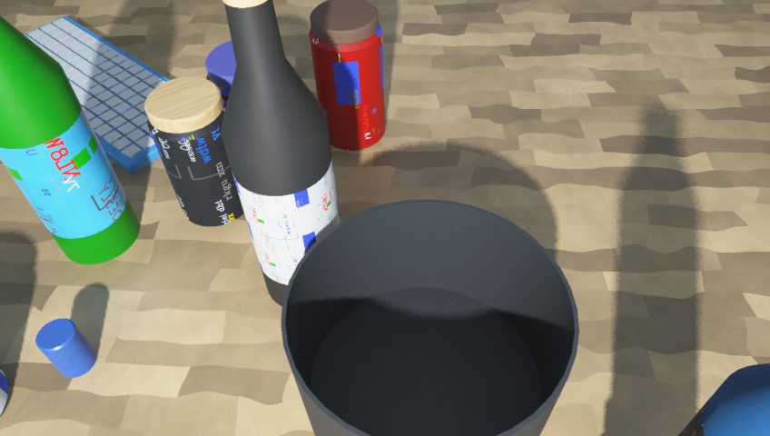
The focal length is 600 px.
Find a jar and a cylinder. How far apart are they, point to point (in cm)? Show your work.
Jar: at (349, 71), depth ≈ 60.2 cm
Cylinder: at (66, 348), depth ≈ 47.8 cm
Offset in the image plane ≈ 33.1 cm
Depth offset = 60.2 - 47.8 = 12.4 cm
Straight-line distance = √(offset in the image plane² + depth offset²) = √(33.1² + 12.4²) = 35.3 cm
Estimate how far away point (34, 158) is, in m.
0.486
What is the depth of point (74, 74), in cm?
77.8
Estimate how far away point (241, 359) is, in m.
0.515
